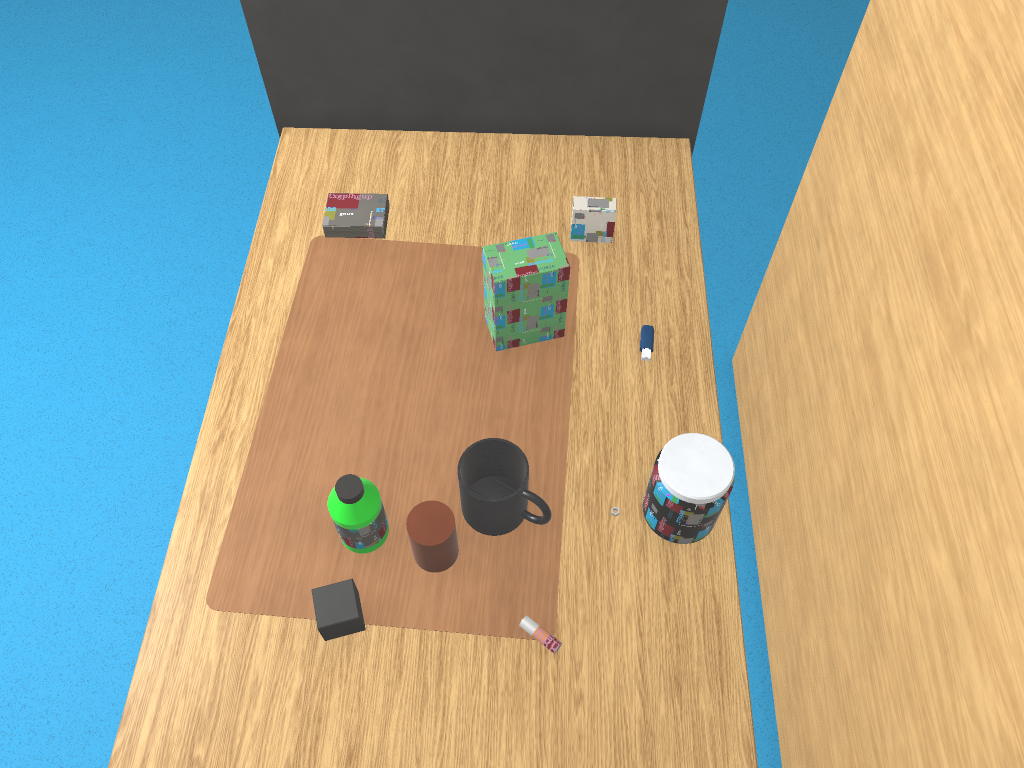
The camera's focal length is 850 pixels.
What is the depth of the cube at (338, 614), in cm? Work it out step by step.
Physical span ≈ 5.8 cm
Endpoints: (331, 584), (344, 635)
Apparent span = √((344 - 331)² + (635 - 584)²) = 53 px
Depth = focal length · physical span / apparent span = 850 · 5.8 / 53 = 93.0 cm
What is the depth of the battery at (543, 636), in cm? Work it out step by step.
Physical span ≈ 5.1 cm
Endpoints: (522, 619), (558, 649)
Apparent span = √((558 - 522)² + (649 - 619)²) = 47 px
Depth = focal length · physical span / apparent span = 850 · 5.1 / 47 = 92.2 cm
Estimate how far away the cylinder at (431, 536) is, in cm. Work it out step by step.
Physical span ≈ 5.1 cm
Endpoints: (410, 542), (455, 530)
Apparent span = √((455 - 410)² + (542 - 530)²) = 47 px
Depth = focal length · physical span / apparent span = 850 · 5.1 / 47 = 92.2 cm
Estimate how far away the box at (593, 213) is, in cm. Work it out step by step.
Physical span ≈ 6.7 cm
Endpoints: (592, 241), (595, 197)
Apparent span = √((595 - 592)² + (241 - 197)²) = 44 px
Depth = focal length · physical span / apparent span = 850 · 6.7 / 44 = 129.4 cm
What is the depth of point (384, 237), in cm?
127.9
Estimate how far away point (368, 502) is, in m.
0.942
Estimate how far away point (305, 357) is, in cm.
116.4
